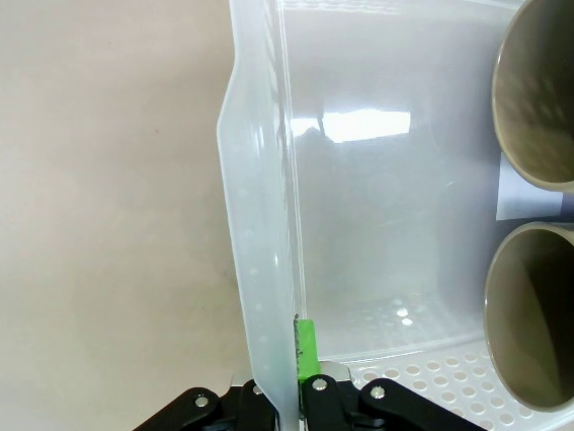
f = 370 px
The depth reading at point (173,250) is 18.3cm.
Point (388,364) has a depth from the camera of 19.7cm.
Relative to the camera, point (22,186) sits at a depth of 17.3cm.
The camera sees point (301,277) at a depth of 18.4cm.
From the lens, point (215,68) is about 15.7cm away.
